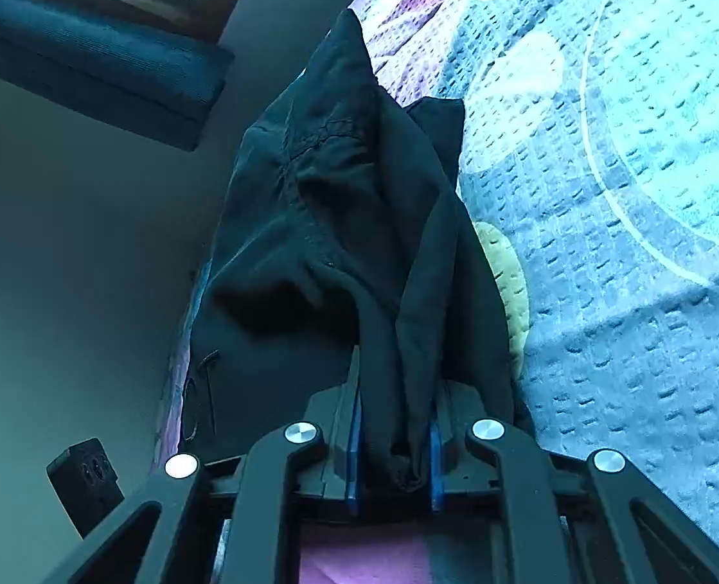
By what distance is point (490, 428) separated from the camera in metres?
0.080

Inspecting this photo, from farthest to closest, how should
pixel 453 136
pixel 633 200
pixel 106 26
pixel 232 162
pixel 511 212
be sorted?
pixel 232 162 → pixel 106 26 → pixel 453 136 → pixel 511 212 → pixel 633 200

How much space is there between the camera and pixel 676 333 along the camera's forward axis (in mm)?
86

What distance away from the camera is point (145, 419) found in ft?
3.843

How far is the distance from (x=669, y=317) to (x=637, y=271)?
0.060 ft

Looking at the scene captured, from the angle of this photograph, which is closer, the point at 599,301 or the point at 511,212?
the point at 599,301

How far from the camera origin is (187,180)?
3.862ft

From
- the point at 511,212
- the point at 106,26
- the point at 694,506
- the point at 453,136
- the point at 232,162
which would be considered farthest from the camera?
the point at 232,162

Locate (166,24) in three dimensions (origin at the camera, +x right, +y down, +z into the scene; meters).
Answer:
(-0.494, -0.630, 0.732)

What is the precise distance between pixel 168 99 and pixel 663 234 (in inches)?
36.85

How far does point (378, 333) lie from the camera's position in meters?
0.114

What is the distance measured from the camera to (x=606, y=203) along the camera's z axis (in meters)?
0.114

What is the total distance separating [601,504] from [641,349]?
0.061 meters

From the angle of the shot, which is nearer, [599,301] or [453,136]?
[599,301]

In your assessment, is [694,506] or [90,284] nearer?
[694,506]

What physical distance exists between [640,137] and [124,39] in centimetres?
101.8

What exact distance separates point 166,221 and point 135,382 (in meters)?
0.599

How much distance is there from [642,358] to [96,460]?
12.64 inches

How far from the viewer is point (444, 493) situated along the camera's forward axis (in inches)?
2.77

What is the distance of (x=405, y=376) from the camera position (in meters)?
0.104

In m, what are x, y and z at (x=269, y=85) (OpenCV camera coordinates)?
(-0.230, -0.496, 0.866)

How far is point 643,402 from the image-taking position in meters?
0.091

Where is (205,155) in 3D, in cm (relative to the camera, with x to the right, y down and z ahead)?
(-46.7, -39.4, 107.9)
